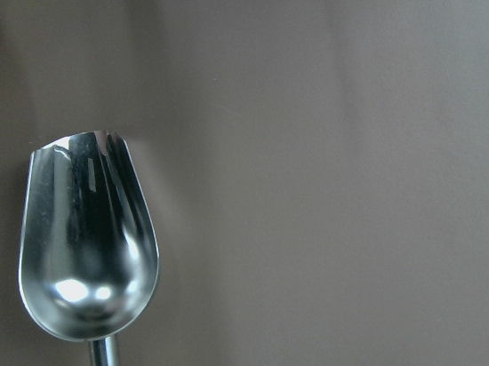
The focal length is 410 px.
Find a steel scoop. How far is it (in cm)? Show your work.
Position in the image: (90, 249)
Opposite edges: (83, 340), (99, 132)
Apparent span = sqrt((99 - 83)^2 + (340 - 132)^2) = 209 px
Physical span: about 14.8 cm
Depth = focal length * physical span / apparent span = 410 * 14.8 / 209 = 29.0 cm
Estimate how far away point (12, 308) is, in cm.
32.1
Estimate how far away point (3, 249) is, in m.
0.319
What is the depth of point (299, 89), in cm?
32.3
